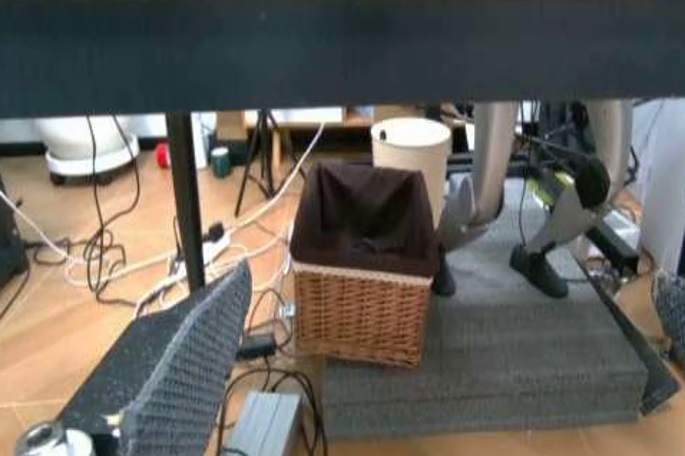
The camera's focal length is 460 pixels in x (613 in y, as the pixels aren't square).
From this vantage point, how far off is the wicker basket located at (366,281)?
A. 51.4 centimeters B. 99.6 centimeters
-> B
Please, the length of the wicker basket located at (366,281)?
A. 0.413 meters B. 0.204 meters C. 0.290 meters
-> C
